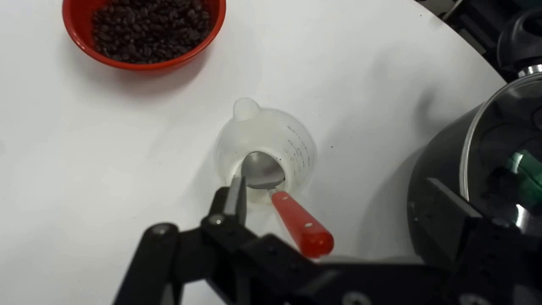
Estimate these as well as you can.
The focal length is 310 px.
**Question:** Depth to the surface at 454,79, please.
**Answer:** Estimated at 15.4 inches.

**Question:** Depth reading at the spoon handle at 297,220?
**Answer:** Estimated at 7.0 inches.

**Question:** How far does the surface at 512,245 lie from the point of view of this shot?
**Answer:** 4.0 inches from the camera.

**Question:** What's the camera depth reading for the surface at 355,264?
**Answer:** 3.8 inches, roughly.

**Question:** What's the camera's distance to the surface at 235,97?
**Answer:** Estimated at 14.1 inches.

**Question:** Between the surface at 191,225 and the surface at 352,15, which is at greater depth?
**Answer:** the surface at 352,15

**Question:** If I'm looking through this camera, how far away is the surface at 13,221?
**Answer:** 11.6 inches, roughly.

**Question:** What's the distance between the spoon handle at 297,220 and the surface at 235,97?
**Answer:** That's roughly 8.4 inches.

